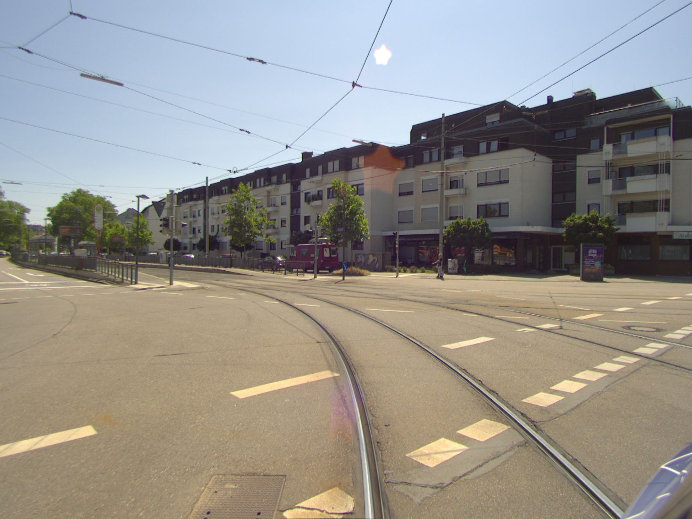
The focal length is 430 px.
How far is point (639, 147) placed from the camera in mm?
33782

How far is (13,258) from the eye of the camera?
2558 inches

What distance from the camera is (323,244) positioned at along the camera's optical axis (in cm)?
3612

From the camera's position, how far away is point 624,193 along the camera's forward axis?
3577cm

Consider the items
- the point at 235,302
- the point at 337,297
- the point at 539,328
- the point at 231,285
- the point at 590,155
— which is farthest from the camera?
the point at 590,155

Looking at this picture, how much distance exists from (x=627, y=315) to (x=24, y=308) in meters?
16.3

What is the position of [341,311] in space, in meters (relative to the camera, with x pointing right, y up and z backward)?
(-0.14, -1.32, -11.40)

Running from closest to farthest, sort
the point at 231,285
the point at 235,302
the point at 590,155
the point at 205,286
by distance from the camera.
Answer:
1. the point at 235,302
2. the point at 205,286
3. the point at 231,285
4. the point at 590,155

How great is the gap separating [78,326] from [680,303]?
16939 mm

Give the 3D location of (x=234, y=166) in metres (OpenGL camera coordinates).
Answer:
(-5.67, 4.55, -21.48)

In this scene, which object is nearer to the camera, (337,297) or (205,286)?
(337,297)

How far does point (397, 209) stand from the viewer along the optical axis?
45646mm

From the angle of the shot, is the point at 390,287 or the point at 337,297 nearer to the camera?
the point at 337,297

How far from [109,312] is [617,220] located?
34795mm

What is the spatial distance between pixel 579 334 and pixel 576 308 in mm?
4804

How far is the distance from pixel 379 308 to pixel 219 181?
59.2 meters

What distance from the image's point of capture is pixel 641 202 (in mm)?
39687

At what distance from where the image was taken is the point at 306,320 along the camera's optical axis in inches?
387

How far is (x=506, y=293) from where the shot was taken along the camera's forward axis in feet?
56.9

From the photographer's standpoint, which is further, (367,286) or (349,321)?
(367,286)

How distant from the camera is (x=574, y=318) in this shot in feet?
34.3

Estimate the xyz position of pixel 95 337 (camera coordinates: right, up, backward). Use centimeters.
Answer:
(-461, -137, -774)

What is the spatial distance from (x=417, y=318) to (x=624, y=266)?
33.6 metres
